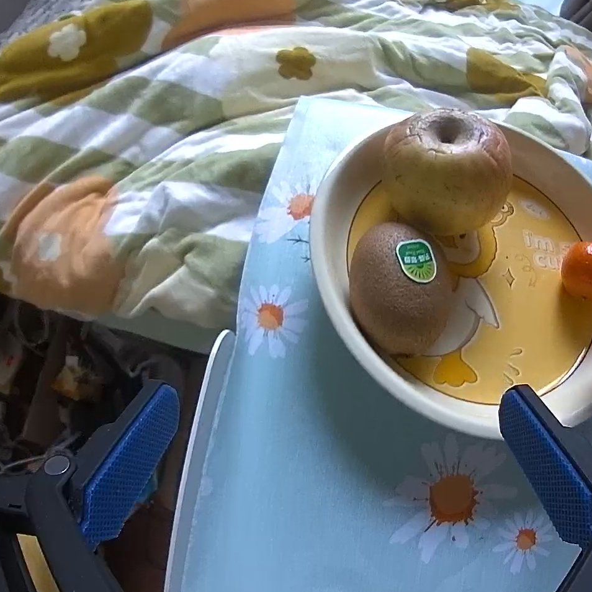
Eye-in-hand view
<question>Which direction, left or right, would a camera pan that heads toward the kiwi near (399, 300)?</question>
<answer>right</answer>
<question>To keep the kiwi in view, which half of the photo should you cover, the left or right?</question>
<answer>left</answer>
